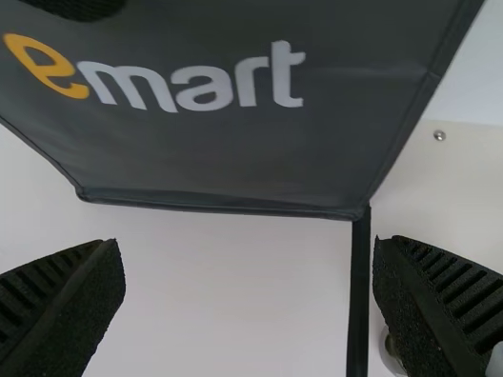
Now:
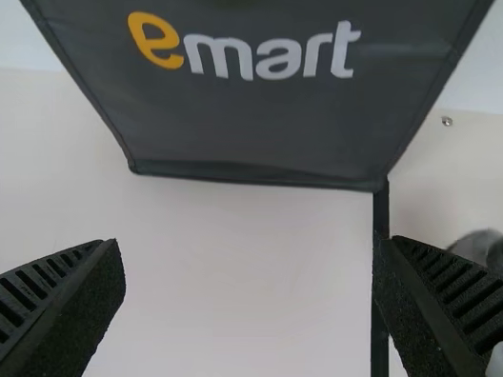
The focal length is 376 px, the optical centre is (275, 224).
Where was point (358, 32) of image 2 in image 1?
[301, 54]
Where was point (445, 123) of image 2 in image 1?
[437, 137]
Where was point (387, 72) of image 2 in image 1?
[347, 100]
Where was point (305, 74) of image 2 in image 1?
[242, 104]
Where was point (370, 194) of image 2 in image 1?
[349, 222]
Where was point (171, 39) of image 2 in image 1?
[63, 66]
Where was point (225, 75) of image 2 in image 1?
[142, 107]
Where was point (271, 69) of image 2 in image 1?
[196, 99]
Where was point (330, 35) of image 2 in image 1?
[264, 59]
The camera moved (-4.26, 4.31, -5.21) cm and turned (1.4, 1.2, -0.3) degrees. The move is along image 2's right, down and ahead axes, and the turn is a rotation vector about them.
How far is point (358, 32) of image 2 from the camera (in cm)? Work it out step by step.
Same point in image 1: (301, 54)
Lens distortion: small
Without the rotation = (301, 54) rotated by (-1.4, -1.2, 0.3) degrees = (294, 65)
Disparity in x = 294 - 358 = -64 px
Pixels from centre = 294 - 275 = 19 px
Depth = (focal length × move right - pixels from centre × move ahead) / disparity = (376 × (-4.26) - 19 × (-5.21)) / (-64) = (-1601.76 - (-98.99)) / (-64) = -1502.77 / (-64) = 23.5 cm
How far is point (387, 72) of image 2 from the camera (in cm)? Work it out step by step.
Same point in image 1: (347, 100)
Lens distortion: small
Without the rotation = (347, 100) rotated by (-1.4, -1.2, 0.3) degrees = (339, 111)
Disparity in x = 339 - 387 = -48 px
Pixels from centre = 339 - 275 = 64 px
Depth = (focal length × move right - pixels from centre × move ahead) / disparity = (376 × (-4.26) - 64 × (-5.21)) / (-48) = (-1601.76 - (-333.44)) / (-48) = -1268.32 / (-48) = 26.4 cm
